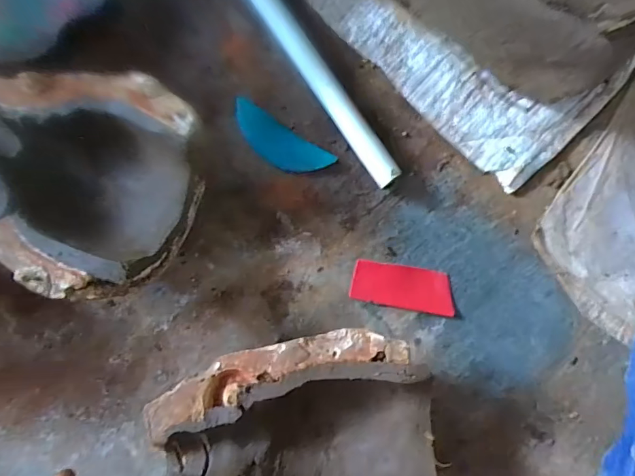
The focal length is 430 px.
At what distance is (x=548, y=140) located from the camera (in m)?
0.476

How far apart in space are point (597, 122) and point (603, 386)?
287 mm

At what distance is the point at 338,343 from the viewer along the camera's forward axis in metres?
0.374

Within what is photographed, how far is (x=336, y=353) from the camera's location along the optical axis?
0.370m

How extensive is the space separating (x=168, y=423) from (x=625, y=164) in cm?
53.7

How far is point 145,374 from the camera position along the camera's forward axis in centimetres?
43.5

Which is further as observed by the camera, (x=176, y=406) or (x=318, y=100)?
(x=318, y=100)

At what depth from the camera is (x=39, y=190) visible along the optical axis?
382mm

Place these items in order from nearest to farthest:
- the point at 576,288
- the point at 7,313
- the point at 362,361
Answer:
the point at 362,361 < the point at 7,313 < the point at 576,288

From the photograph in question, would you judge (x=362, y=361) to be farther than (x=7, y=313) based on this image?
No

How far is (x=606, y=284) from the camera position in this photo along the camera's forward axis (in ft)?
1.521

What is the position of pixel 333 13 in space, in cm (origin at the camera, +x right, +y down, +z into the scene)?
(1.8, -24.6, 48.1)

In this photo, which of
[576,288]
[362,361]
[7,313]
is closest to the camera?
[362,361]

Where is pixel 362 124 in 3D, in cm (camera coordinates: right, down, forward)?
(4.6, -11.8, 45.3)

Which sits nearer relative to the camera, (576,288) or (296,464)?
(296,464)

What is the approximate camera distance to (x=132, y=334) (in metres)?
0.437

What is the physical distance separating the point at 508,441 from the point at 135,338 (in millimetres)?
396

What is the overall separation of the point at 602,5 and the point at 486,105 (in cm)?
16.3

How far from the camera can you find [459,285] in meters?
0.459

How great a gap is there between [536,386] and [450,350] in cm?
9.9

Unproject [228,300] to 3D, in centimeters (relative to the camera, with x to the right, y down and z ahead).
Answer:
(-9.1, 6.5, 44.6)

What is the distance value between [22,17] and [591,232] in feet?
1.975

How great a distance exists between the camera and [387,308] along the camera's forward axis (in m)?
0.454
